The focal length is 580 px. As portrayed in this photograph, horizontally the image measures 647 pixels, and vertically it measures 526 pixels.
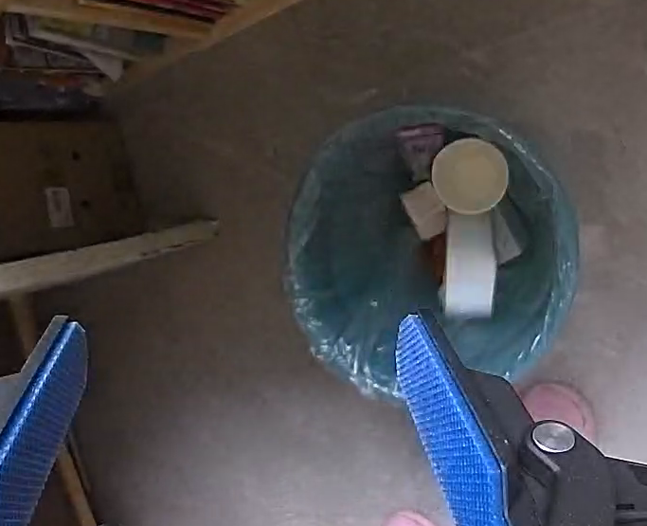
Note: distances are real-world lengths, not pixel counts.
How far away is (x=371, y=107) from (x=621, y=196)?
1.102 ft

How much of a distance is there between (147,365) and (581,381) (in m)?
0.699

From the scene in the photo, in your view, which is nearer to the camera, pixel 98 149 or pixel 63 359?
pixel 63 359

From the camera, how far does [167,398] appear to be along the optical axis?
0.972 metres

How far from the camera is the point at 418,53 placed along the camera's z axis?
687 millimetres

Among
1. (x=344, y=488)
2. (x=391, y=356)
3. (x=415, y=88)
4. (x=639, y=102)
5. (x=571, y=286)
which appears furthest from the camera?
(x=344, y=488)

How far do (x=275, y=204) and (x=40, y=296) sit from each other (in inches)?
23.21

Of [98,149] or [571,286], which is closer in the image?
[571,286]

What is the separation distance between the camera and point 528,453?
82 millimetres

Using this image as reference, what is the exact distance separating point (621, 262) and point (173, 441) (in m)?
0.776

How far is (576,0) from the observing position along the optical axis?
0.589 meters

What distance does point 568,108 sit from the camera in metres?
0.623

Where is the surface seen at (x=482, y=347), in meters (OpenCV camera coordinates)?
(0.150, 0.081, 0.531)

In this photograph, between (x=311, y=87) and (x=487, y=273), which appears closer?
(x=487, y=273)

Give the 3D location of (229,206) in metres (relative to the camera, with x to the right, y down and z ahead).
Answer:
(-0.138, -0.083, 0.847)

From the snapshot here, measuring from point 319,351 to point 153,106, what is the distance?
560 mm

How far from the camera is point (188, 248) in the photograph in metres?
0.894

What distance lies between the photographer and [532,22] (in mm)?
618

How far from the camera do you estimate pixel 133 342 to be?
0.985 metres

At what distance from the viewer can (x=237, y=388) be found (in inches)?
35.46

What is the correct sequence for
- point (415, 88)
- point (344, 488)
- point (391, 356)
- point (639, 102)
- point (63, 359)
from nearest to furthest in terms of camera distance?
point (63, 359)
point (391, 356)
point (639, 102)
point (415, 88)
point (344, 488)

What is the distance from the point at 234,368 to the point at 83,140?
0.427 meters

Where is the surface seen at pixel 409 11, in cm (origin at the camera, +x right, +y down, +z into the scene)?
(11.6, -31.0, 67.9)
